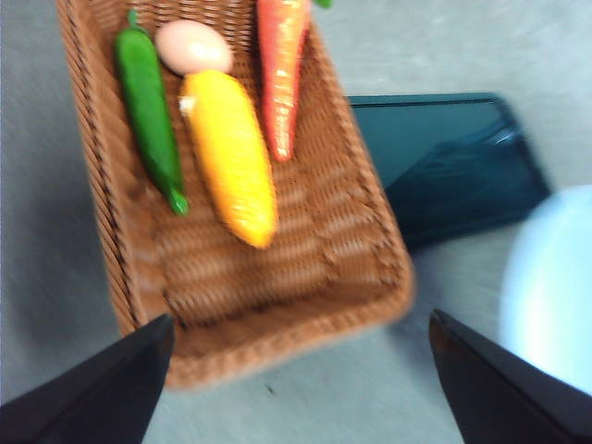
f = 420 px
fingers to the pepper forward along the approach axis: 209 mm
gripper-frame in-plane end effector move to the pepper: 113 mm to the left, then 39 mm up
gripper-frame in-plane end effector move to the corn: 52 mm to the left, then 10 mm up
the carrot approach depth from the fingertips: 263 mm
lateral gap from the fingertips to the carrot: 19 mm to the left
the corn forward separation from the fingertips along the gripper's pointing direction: 189 mm
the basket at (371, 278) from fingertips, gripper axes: 51 mm to the right, then 81 mm down, then 179 mm forward
